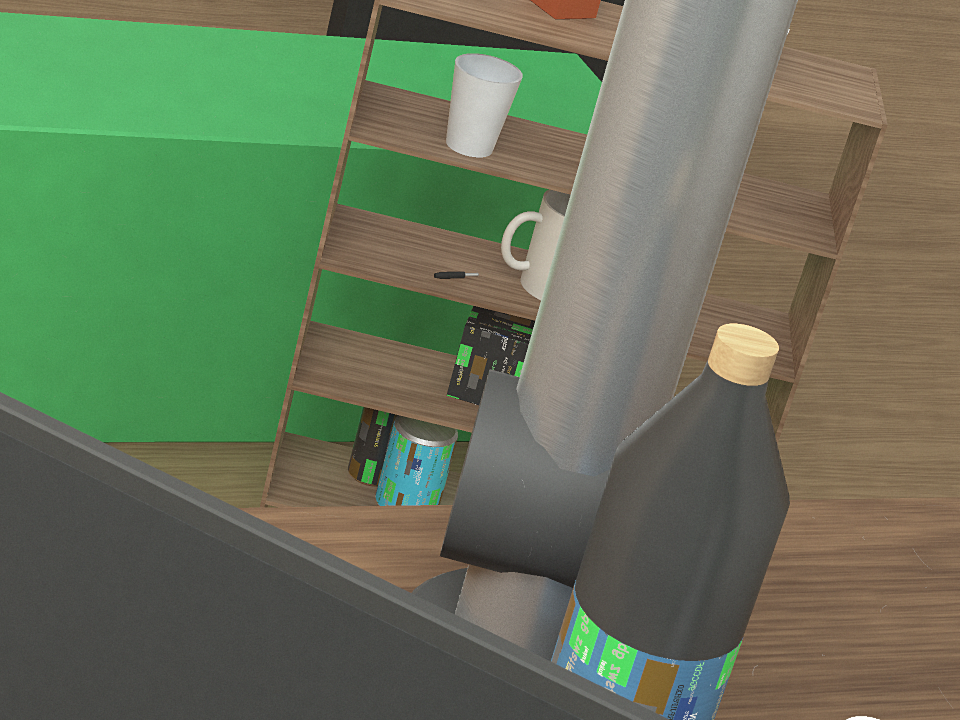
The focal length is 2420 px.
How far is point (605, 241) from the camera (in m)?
1.221
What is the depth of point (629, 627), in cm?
117.1
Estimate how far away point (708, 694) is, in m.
1.198
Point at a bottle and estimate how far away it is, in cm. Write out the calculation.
Location: (682, 539)
Opposite edges: (605, 486), (774, 545)
Apparent size = sqrt((774 - 605)^2 + (545 - 486)^2) = 179 px
True size: about 8.6 cm
Depth = focal length * true size / apparent size = 2420 * 8.6 / 179 = 116.3 cm
